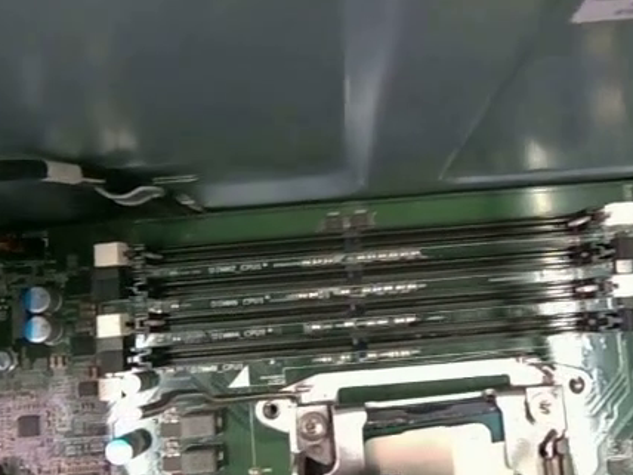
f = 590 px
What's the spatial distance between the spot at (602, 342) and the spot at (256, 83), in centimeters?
13.6 centimeters
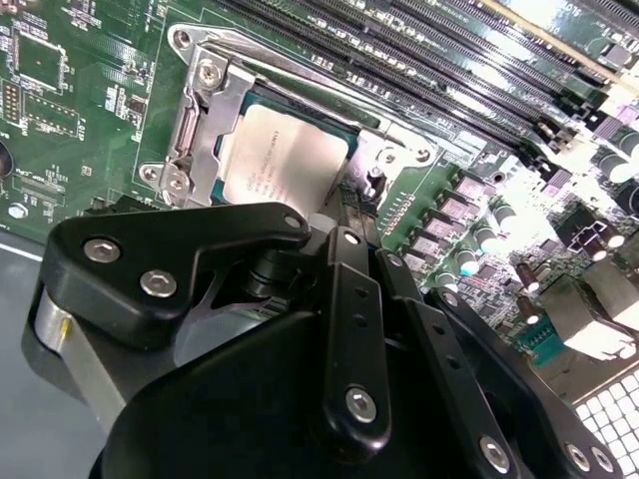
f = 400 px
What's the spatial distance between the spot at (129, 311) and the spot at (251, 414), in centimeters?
2.6 centimeters
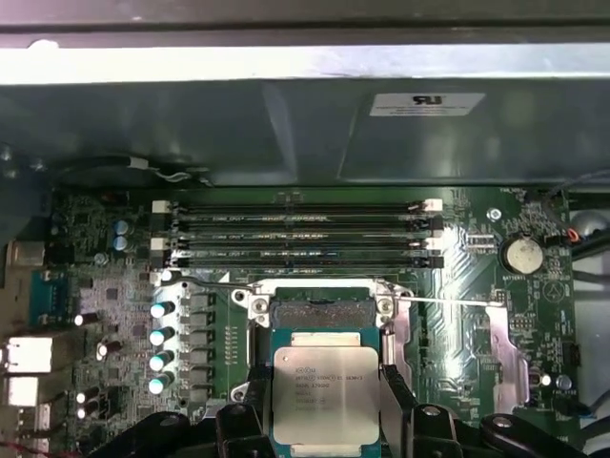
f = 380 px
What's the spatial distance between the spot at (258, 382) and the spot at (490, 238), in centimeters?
15.5 centimeters
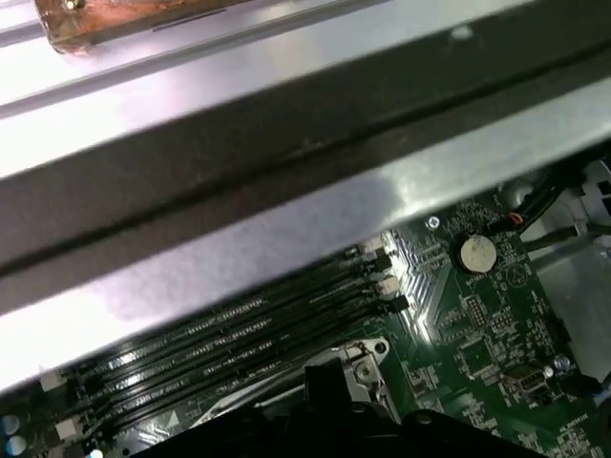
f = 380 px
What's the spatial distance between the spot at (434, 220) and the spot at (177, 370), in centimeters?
14.7 centimeters
